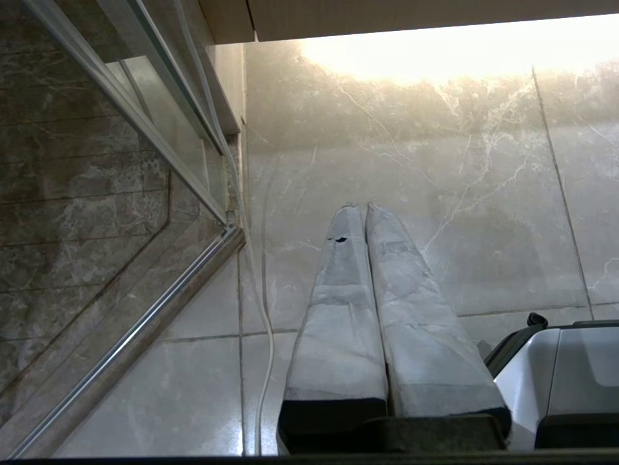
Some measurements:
If I'm looking through this camera, how far away is the point at (596, 107)?
a) 75.8cm
b) 153.5cm
-> a)
What is the depth value of the point at (516, 213)?
a) 71.1cm
b) 27.1cm
c) 43.9cm
-> a)
please estimate depth for the point at (170, 265)
a) 22.6cm
b) 39.3cm
c) 68.4cm
d) 118.9cm
-> c)
What is the depth value of the point at (369, 52)?
a) 80.6cm
b) 171.6cm
c) 365.5cm
d) 778.4cm
-> a)
Report the depth value at the point at (510, 283).
a) 68.1cm
b) 101.9cm
-> a)
Under 90cm from the camera, the point at (80, 309)?
a) Yes
b) No
-> a)
